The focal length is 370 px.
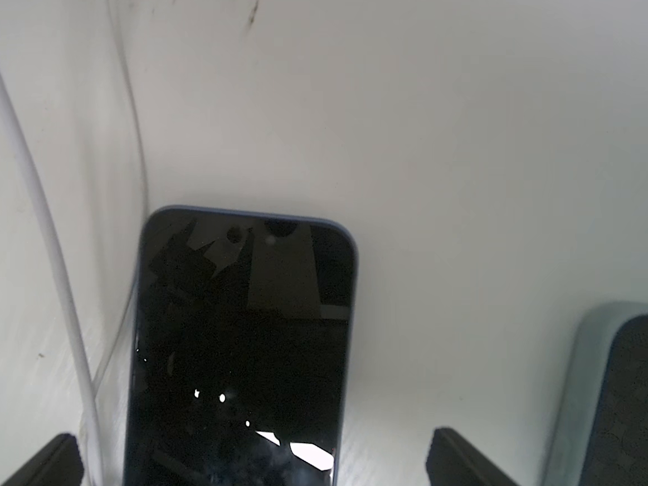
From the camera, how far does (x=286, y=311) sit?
0.122 metres

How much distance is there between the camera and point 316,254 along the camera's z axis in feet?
0.402

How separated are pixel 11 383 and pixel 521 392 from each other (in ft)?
0.588

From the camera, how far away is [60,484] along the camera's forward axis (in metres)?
0.077

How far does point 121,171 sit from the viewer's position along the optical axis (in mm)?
121

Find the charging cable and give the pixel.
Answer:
(52, 236)

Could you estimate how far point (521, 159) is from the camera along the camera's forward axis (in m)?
0.141

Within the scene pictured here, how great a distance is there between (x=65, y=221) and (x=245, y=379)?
0.082 m

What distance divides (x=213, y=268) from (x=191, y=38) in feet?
0.248

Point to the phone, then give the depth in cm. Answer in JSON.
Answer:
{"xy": [237, 375], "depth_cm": 12.1}

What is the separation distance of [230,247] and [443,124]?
0.082m

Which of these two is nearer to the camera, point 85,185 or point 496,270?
point 85,185

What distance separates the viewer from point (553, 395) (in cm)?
14.4

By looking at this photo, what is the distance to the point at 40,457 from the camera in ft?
0.235

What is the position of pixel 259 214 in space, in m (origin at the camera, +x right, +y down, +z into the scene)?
(-0.022, -0.009, 0.121)

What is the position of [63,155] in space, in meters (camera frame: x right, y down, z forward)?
(-0.093, -0.029, 0.118)

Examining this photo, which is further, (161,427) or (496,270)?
(496,270)

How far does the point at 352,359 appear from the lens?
0.134 m
